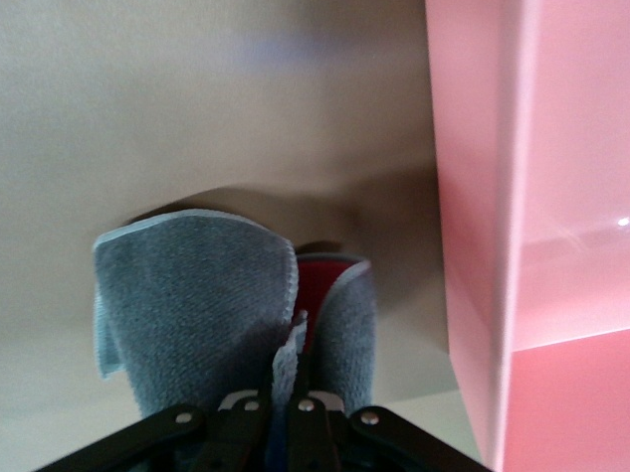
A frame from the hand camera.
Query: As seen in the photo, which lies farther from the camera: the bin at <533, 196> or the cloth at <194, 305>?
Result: bin
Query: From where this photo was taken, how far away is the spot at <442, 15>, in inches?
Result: 6.0
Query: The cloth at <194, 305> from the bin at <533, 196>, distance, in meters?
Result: 0.196
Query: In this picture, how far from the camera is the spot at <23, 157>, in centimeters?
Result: 19.1
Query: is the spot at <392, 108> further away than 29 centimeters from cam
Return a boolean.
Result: false
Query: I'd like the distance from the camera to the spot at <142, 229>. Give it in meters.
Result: 0.201
